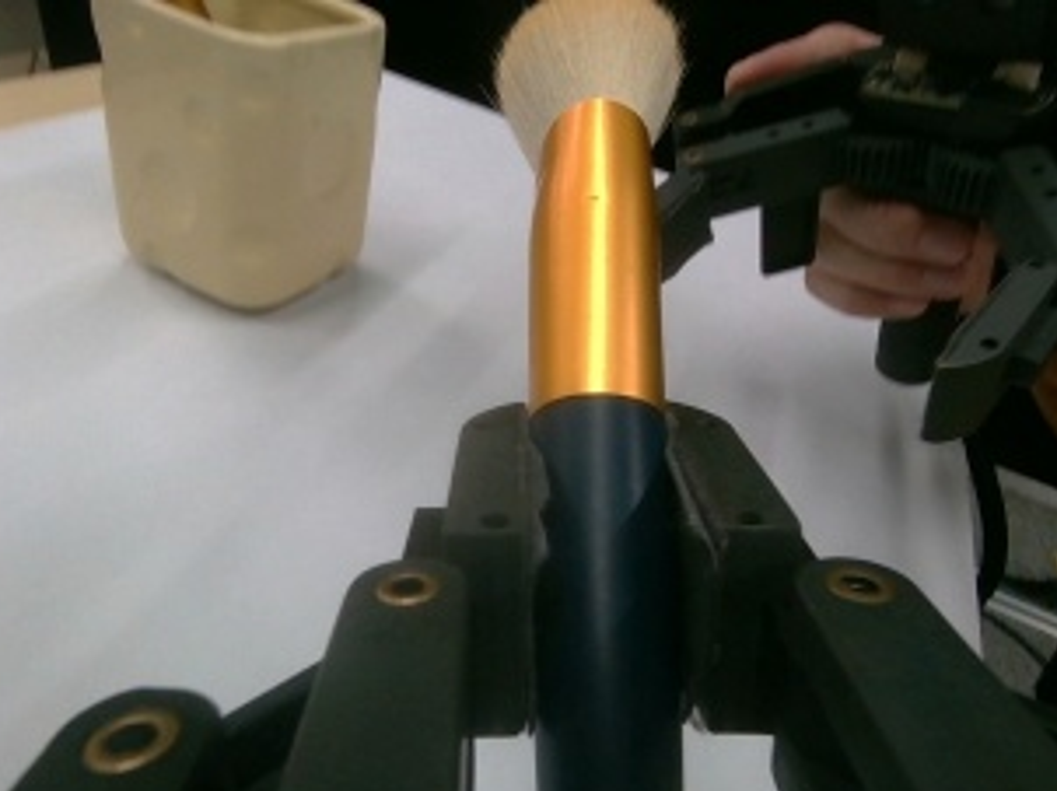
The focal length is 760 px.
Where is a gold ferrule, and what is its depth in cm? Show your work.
Position in the image: (593, 250)
Opposite edges: (533, 253), (659, 253)
Size in pixels = 659 - 533 = 126 px
True size ≈ 1.6 cm
Distance = focal length * true size / size in pixels = 760 * 1.6 / 126 = 9.7 cm
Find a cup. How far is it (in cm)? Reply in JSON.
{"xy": [236, 78], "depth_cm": 24.8}
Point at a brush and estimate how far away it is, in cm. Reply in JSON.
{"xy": [586, 57], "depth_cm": 9.9}
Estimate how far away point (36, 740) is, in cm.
17.1
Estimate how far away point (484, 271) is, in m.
0.384
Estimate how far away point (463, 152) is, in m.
0.501
